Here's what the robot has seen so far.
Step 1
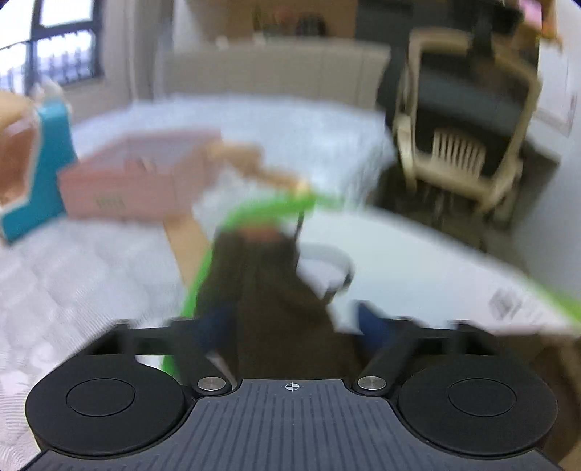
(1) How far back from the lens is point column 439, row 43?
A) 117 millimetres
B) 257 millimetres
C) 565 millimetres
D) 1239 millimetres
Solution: C
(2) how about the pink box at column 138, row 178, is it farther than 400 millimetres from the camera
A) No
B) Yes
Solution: A
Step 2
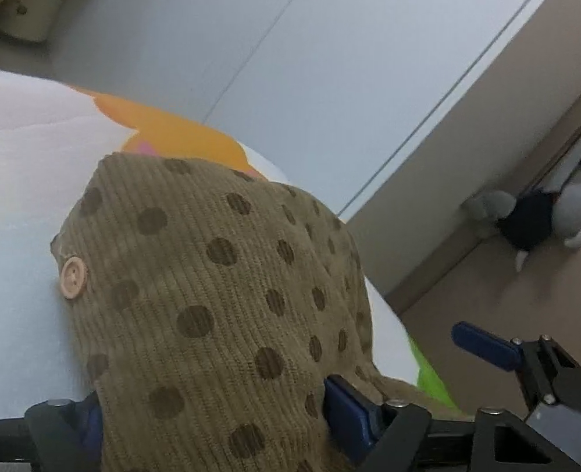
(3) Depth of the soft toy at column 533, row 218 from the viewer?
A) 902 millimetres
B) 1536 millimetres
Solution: A
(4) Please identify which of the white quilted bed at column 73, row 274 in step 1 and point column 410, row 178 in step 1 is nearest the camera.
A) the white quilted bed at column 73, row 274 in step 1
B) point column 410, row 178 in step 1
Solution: A
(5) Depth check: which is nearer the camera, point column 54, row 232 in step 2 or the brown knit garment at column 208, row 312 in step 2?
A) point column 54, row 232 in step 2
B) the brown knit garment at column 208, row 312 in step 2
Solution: B
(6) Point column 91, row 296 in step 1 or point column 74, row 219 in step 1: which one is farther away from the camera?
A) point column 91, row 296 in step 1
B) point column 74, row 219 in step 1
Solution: B
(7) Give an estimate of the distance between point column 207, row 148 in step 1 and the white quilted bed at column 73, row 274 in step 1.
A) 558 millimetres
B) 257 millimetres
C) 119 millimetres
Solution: B
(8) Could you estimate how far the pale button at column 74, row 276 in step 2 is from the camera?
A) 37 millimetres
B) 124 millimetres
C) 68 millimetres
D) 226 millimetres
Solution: B
